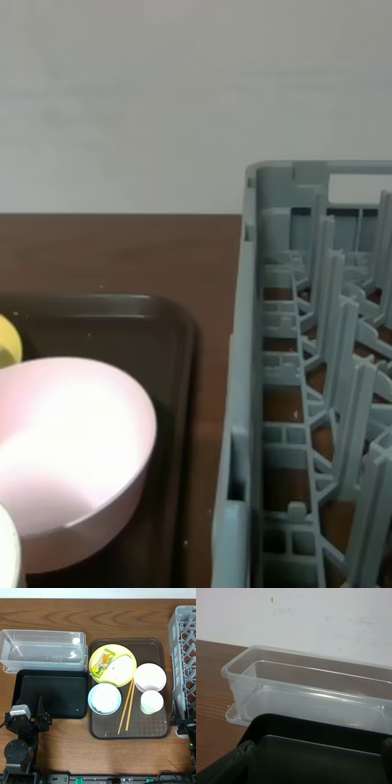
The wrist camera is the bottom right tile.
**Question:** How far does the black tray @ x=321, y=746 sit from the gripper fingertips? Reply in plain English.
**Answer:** About 21.6 cm straight-line.

